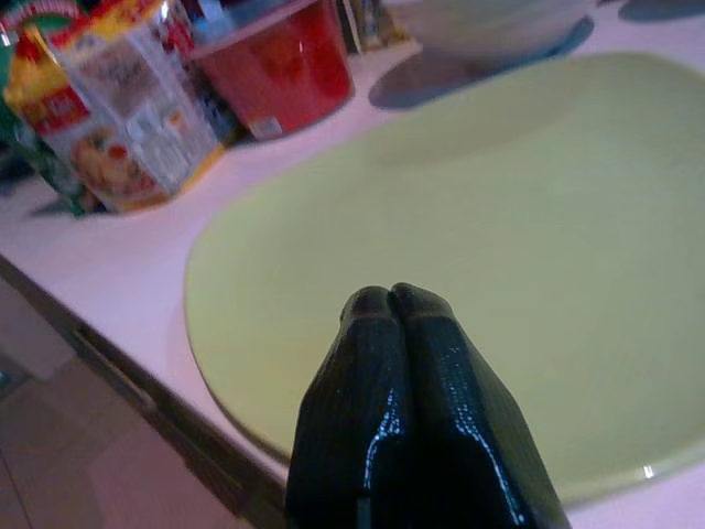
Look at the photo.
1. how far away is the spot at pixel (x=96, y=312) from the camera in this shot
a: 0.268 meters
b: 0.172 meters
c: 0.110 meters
a: 0.268 meters
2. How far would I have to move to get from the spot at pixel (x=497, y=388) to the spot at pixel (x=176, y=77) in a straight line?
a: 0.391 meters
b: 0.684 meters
a: 0.391 meters
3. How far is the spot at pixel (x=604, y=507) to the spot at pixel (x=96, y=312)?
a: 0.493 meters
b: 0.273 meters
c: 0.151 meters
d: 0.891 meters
b: 0.273 meters
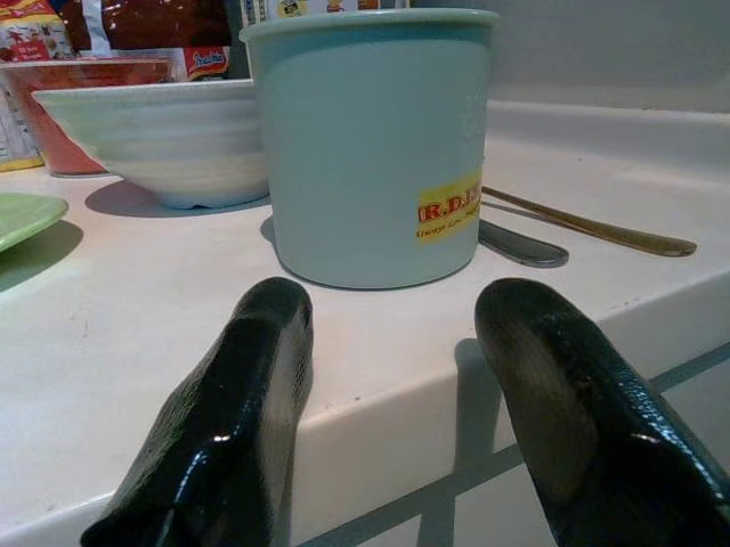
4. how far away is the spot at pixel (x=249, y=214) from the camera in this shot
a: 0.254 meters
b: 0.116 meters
a: 0.254 meters
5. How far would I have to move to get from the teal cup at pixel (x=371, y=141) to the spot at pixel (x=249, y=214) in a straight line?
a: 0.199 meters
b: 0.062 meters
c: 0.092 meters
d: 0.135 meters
d: 0.135 meters
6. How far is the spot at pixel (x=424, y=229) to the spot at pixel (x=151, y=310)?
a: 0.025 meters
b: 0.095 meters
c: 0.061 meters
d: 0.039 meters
b: 0.095 meters
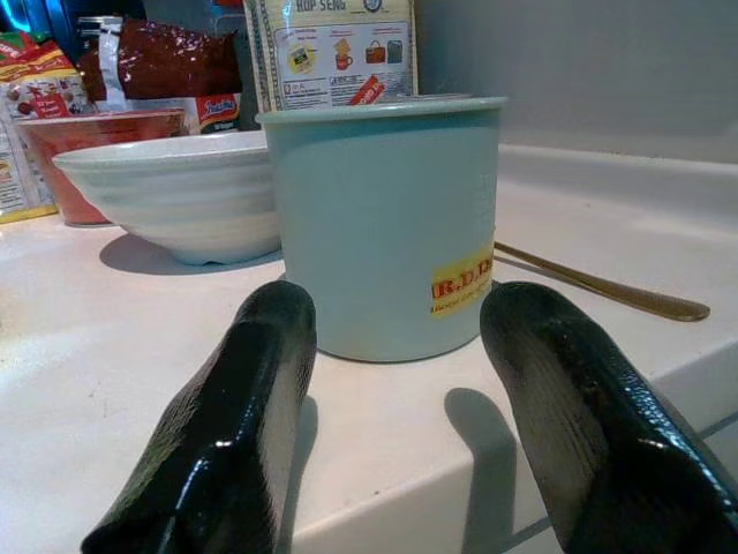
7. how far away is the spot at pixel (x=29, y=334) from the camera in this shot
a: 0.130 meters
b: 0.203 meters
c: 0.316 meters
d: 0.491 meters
b: 0.203 meters
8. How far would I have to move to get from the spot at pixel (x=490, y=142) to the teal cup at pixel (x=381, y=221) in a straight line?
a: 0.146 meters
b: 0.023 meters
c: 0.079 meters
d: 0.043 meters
d: 0.043 meters
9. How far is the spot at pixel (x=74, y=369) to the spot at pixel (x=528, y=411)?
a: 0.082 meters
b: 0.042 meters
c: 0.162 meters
c: 0.162 meters
